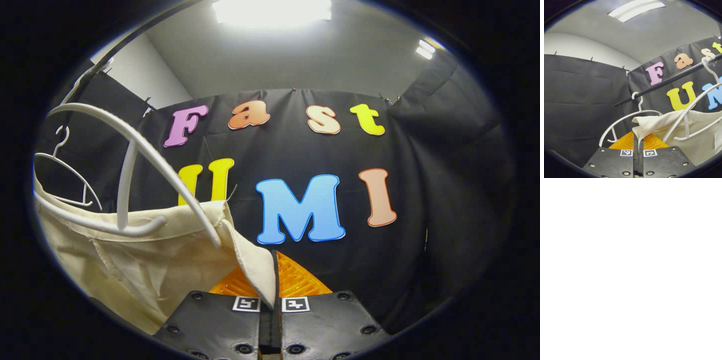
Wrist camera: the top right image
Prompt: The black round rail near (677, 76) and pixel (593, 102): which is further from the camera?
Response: pixel (593, 102)

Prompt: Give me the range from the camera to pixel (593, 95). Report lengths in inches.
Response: 32.3 inches

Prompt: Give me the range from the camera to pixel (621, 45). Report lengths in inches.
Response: 85.2 inches

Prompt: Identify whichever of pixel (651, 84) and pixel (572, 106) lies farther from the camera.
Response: pixel (651, 84)

